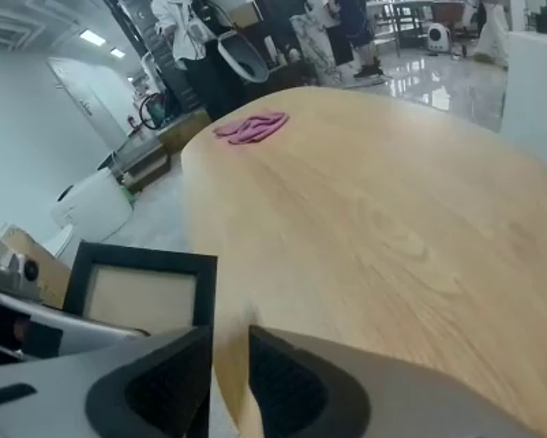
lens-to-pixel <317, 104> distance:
506 millimeters
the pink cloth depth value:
479 millimeters
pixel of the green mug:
No green mug in view
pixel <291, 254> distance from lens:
219 millimeters
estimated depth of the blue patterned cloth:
Not found
